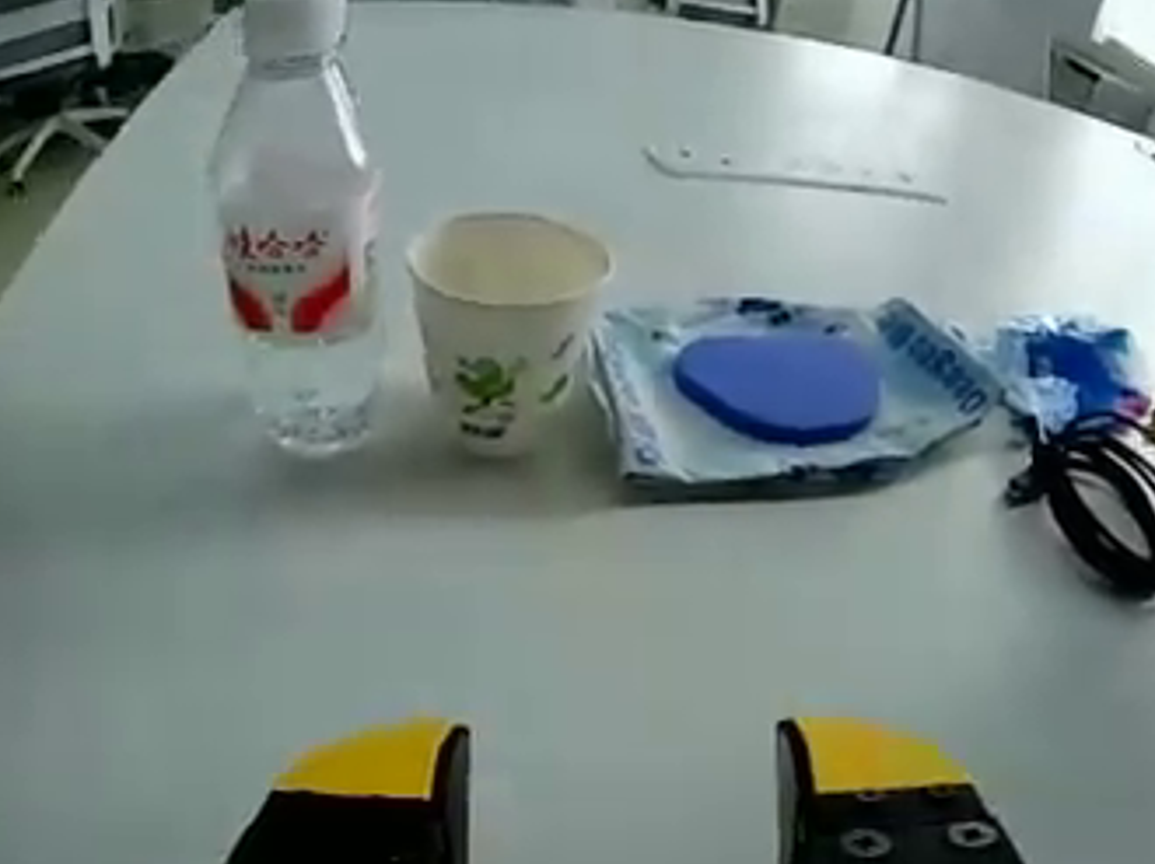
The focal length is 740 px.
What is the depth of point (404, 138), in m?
0.524
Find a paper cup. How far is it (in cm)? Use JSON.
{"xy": [502, 320], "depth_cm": 24.2}
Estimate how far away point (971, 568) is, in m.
0.289
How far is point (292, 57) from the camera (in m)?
0.186
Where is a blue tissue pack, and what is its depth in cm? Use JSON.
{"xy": [1072, 362], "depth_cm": 41.0}
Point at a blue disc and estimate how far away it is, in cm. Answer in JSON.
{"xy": [778, 386], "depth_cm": 34.2}
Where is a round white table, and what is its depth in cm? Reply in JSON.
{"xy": [530, 620], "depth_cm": 24.0}
